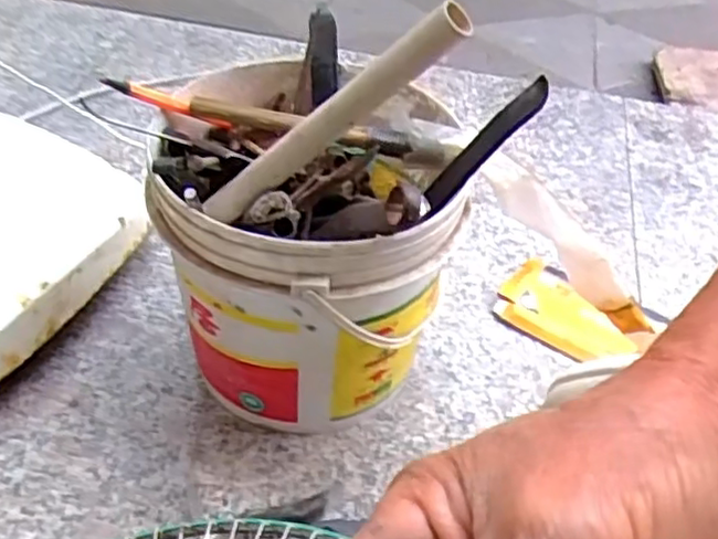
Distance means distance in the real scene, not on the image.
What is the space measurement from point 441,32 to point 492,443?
220mm

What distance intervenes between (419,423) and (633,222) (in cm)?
32.9

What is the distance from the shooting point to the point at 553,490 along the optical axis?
0.537 feet

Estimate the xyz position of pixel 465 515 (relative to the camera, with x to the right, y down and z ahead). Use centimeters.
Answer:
(2.5, 5.8, 17.8)

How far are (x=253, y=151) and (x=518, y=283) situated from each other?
0.917 ft

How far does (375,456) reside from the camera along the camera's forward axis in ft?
1.728

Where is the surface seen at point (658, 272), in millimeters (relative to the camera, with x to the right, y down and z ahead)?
(275, 3, 688)

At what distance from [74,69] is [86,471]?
0.479 m

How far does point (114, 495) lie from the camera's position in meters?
0.487

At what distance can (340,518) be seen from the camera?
0.489 meters

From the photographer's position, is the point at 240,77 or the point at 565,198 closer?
the point at 240,77

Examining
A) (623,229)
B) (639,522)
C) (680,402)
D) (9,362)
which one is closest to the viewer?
(639,522)

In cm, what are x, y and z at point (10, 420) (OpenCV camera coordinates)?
(-23.7, 10.3, 51.8)

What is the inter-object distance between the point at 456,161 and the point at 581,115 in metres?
0.465

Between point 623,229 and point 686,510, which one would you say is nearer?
point 686,510

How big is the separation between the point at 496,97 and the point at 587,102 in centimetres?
10.3

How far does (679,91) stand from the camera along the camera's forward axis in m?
1.139

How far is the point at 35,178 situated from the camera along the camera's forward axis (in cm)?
66.5

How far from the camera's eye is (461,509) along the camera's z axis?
0.586ft

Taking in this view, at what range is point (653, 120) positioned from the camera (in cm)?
85.8

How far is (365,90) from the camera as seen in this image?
37.3 centimetres

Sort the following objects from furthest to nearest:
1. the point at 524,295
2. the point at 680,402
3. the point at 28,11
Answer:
the point at 28,11 → the point at 524,295 → the point at 680,402

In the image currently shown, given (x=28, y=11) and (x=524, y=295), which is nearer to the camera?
(x=524, y=295)
